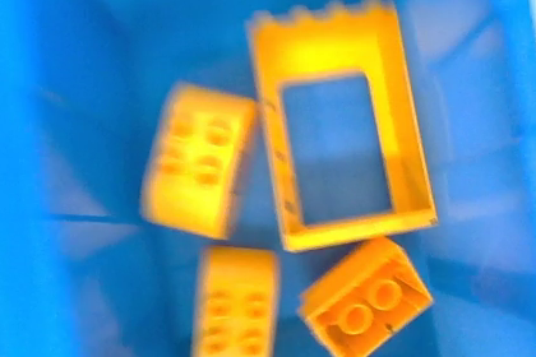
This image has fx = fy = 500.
What's the orange-yellow brick near (206, 131)'s width? Tell me briefly. Side to side, the width of the orange-yellow brick near (206, 131) is about 0.036 m.
What's the orange-yellow lego near (373, 293)'s width? Tell me briefly. Side to side, the width of the orange-yellow lego near (373, 293) is about 0.051 m.
In this picture, how far from the camera is the blue bin? Tell me briefly. Along the camera's viewing axis, the blue bin is 0.168 m out.
Measure the orange-yellow brick near (206, 131) for me, longest side. Tell me briefly. The maximum extent of the orange-yellow brick near (206, 131) is roughly 0.061 m.
